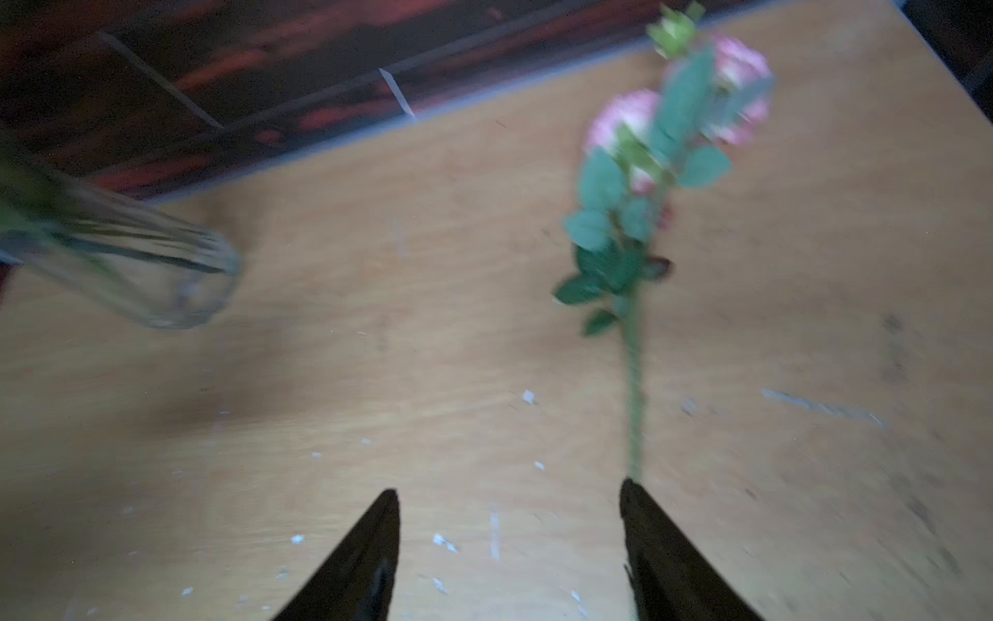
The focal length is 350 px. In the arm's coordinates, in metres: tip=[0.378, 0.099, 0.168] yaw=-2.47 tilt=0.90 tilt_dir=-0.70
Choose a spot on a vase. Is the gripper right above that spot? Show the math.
Vase: at (150, 264)
Spot straight below the gripper: (561, 485)
Gap right in the picture ≈ -0.359 m
Gap up in the picture ≈ 0.167 m
Picture right, in the arm's axes = (cos(yaw), sin(yaw)) = (cos(-2.47), sin(-2.47)) = (-0.783, -0.622)
Picture up, in the arm's axes = (-sin(yaw), cos(yaw)) = (0.622, -0.783)
Move = gap right * picture right + gap up * picture up = -0.359 * (-0.783, -0.622) + 0.167 * (0.622, -0.783) = (0.385, 0.093) m
Target = tip + move = (0.378, 0.099) + (0.385, 0.093) = (0.763, 0.192) m
Distance to move = sqrt(0.385^2 + 0.093^2) = 0.396 m
Lined up (within 0.02 m)? 0.396 >= 0.02, so no
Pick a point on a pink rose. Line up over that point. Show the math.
Pink rose: at (629, 111)
Spot straight below the gripper: (561, 485)
Gap right in the picture ≈ 0.071 m
Gap up in the picture ≈ 0.247 m
Picture right, in the arm's axes = (cos(yaw), sin(yaw)) = (cos(-2.47), sin(-2.47)) = (-0.783, -0.622)
Picture up, in the arm's axes = (-sin(yaw), cos(yaw)) = (0.622, -0.783)
Move = gap right * picture right + gap up * picture up = 0.071 * (-0.783, -0.622) + 0.247 * (0.622, -0.783) = (0.098, -0.238) m
Target = tip + move = (0.378, 0.099) + (0.098, -0.238) = (0.476, -0.139) m
Distance to move = sqrt(0.098^2 + (-0.238)^2) = 0.257 m
Lined up before moving (within 0.02 m)? 0.257 >= 0.02, so no
